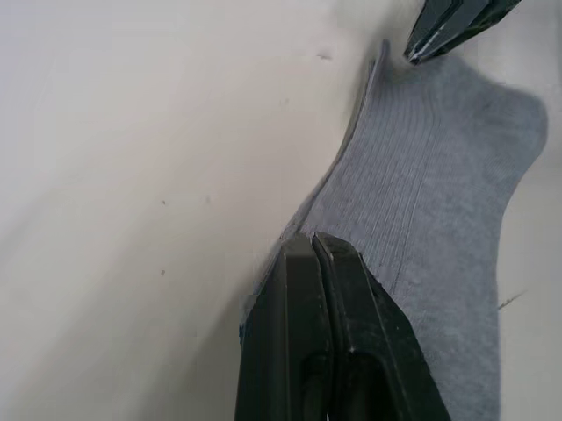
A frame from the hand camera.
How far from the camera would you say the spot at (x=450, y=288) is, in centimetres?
It's about 11.7 centimetres away.

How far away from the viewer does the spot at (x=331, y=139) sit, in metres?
That's 0.154 metres.

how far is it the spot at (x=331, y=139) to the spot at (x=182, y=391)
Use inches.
Roughly 4.4 inches in a straight line.

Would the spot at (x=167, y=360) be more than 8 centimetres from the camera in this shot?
yes

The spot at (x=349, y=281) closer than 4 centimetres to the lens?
no

